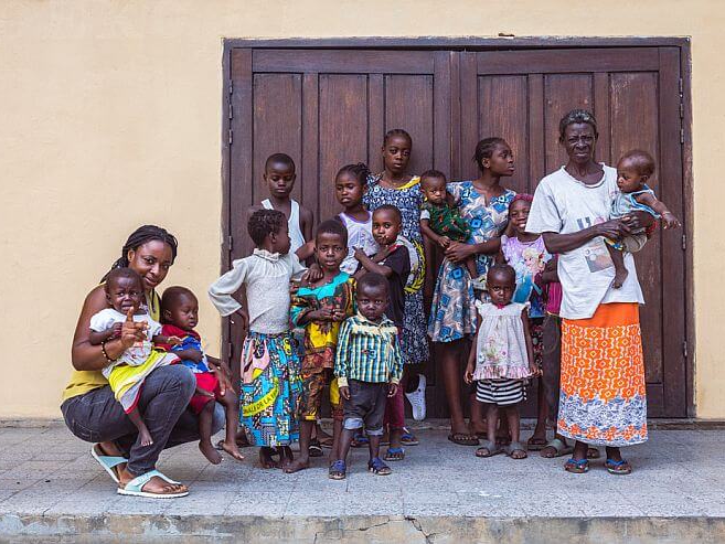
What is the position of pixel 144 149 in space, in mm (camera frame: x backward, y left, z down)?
(-5541, 1418, -795)

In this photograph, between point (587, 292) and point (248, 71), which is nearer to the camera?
point (587, 292)

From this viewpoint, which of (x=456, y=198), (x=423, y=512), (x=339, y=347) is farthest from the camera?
(x=456, y=198)

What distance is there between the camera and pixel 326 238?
4.24m

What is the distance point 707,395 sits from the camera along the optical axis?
5.43 metres

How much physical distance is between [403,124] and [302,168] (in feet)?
2.35

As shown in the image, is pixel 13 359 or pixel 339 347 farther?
pixel 13 359

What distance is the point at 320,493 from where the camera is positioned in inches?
150

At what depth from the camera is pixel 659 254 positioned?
5464 millimetres

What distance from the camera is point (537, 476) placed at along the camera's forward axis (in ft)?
13.6

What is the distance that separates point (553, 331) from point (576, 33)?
210 centimetres

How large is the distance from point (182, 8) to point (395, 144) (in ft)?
5.67

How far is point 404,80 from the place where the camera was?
5.55 m

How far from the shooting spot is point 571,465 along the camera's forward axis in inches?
167

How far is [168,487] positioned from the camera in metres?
3.74

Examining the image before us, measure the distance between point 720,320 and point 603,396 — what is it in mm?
1719

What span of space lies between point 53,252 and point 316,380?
7.47ft

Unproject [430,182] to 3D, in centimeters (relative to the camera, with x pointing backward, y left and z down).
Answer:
(-491, -40, -52)

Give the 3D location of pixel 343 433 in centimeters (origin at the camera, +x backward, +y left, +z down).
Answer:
(-416, 9, 79)

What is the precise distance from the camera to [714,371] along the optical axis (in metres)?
5.43

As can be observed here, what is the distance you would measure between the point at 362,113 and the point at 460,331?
5.34ft

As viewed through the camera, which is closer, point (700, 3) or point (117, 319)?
point (117, 319)

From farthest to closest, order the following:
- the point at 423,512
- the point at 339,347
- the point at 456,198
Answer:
the point at 456,198 > the point at 339,347 > the point at 423,512
